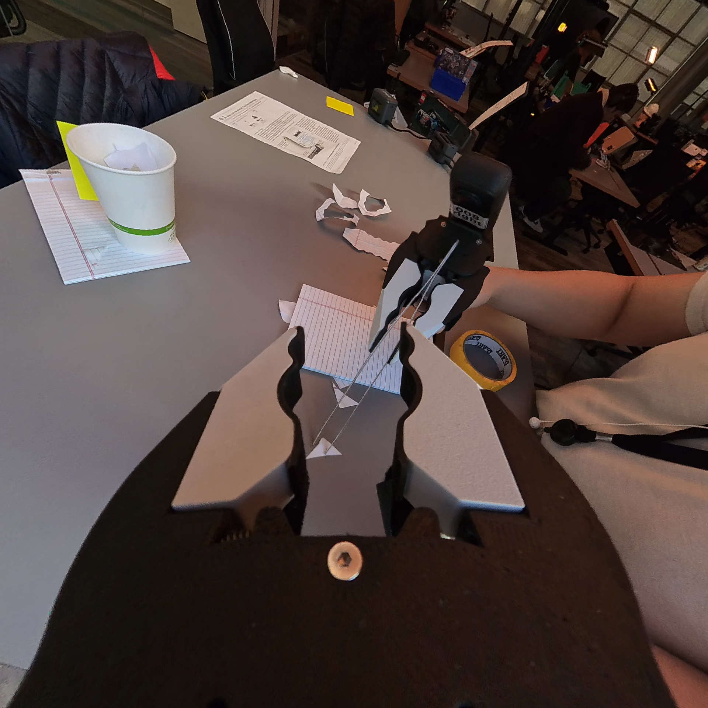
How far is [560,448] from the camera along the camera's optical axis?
346 mm

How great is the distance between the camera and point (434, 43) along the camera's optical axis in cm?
328.2

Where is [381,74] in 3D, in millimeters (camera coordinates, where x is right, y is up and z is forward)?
(247, 2485, 2639)

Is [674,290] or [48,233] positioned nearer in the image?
[48,233]

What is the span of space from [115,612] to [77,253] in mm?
434

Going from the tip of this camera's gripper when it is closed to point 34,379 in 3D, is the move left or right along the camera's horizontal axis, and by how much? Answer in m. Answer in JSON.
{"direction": "left", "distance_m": 0.285}

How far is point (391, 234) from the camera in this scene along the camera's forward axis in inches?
22.48

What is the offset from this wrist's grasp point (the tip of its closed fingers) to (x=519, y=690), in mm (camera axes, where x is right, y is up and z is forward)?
(22, -57, -115)

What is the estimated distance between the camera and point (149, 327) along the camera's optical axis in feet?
1.063

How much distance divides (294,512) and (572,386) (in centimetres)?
38.8

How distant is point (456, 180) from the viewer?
23.6 cm

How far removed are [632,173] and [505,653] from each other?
493.7 centimetres

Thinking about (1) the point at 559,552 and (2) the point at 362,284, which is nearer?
(1) the point at 559,552

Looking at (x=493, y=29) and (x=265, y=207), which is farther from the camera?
(x=493, y=29)

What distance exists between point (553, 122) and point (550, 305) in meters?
2.886

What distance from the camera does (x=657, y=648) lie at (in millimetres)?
217

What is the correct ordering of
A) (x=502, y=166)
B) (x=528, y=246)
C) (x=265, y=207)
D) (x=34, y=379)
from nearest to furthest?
(x=502, y=166)
(x=34, y=379)
(x=265, y=207)
(x=528, y=246)

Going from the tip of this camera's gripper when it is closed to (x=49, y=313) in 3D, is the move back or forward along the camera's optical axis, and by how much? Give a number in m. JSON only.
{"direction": "forward", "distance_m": 0.146}

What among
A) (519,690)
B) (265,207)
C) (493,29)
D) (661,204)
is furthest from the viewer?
(493,29)

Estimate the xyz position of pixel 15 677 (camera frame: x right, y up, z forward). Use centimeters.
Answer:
(-87.0, -83.3, 76.3)

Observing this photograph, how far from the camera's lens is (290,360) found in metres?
0.106

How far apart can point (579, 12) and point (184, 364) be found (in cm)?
723.7

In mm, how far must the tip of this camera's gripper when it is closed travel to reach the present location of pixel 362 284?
329

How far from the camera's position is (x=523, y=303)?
0.402 meters

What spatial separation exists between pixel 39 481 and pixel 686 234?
24.589 ft

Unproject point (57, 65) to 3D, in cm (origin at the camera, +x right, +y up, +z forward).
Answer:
(-61.7, 60.2, 61.8)

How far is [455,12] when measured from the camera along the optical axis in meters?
4.257
